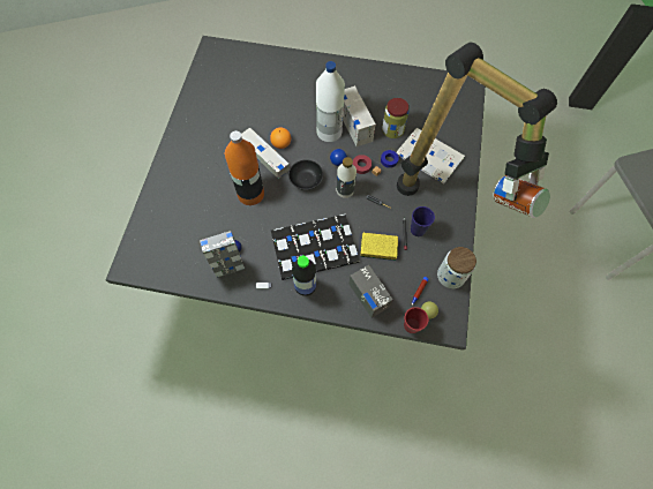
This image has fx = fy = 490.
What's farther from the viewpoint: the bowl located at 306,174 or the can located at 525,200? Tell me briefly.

the bowl

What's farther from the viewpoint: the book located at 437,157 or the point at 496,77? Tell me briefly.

the book located at 437,157

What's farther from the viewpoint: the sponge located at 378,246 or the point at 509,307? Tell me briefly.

the point at 509,307

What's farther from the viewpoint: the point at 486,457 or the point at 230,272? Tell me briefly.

the point at 486,457

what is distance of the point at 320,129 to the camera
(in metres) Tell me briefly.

Close to 1.65 m.

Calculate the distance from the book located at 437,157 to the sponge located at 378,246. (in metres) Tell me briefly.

0.40 m or so.

